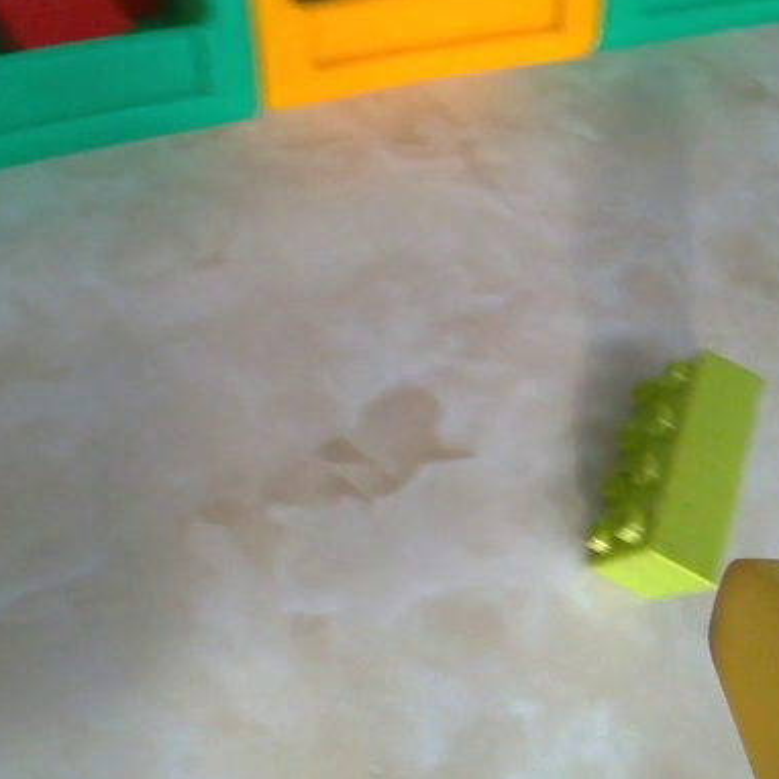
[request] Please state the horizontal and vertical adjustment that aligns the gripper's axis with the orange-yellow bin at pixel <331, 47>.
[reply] right 5 mm / up 36 mm
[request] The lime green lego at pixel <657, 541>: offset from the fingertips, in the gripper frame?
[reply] right 86 mm / down 69 mm / forward 85 mm
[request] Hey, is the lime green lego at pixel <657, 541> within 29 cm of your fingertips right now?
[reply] yes
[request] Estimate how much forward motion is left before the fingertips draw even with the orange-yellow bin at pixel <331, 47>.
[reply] 180 mm
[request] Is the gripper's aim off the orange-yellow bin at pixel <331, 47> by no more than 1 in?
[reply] no
